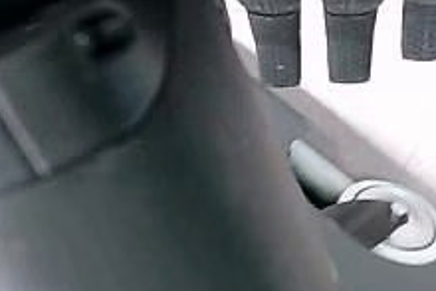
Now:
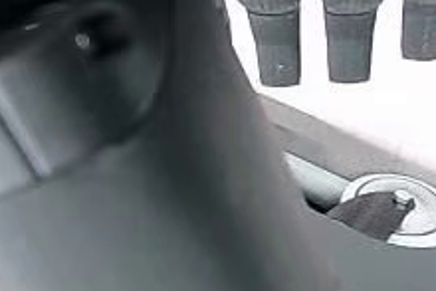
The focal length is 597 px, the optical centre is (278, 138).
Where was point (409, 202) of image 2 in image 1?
[403, 216]
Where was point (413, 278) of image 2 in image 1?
[389, 290]
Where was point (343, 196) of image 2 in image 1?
[342, 197]
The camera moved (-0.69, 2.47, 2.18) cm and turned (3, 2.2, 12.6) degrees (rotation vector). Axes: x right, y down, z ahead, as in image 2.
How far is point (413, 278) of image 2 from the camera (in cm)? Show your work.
Match in image 1: (389, 290)
Lens distortion: small
With the camera's turn undone = (389, 290) rotated by (-3, -2.2, -12.6) degrees = (401, 297)
Parallax in y = 297 - 278 = 19 px
Pixels from centre = 297 - 138 = 159 px
Depth = (focal length * move down - pixels from centre * move ahead) / parallax = (597 * 2.47 - 159 * 2.18) / 19 = (1474.59 - 346.62) / 19 = 1127.97 / 19 = 59.4 cm
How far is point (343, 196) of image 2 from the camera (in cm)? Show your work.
Match in image 1: (342, 197)
Lens distortion: small
With the camera's turn undone = (342, 197) rotated by (-3, -2.2, -12.6) degrees = (334, 215)
Parallax in y = 215 - 196 = 19 px
Pixels from centre = 215 - 138 = 77 px
Depth = (focal length * move down - pixels from centre * move ahead) / parallax = (597 * 2.47 - 77 * 2.18) / 19 = (1474.59 - 167.86) / 19 = 1306.73 / 19 = 68.8 cm
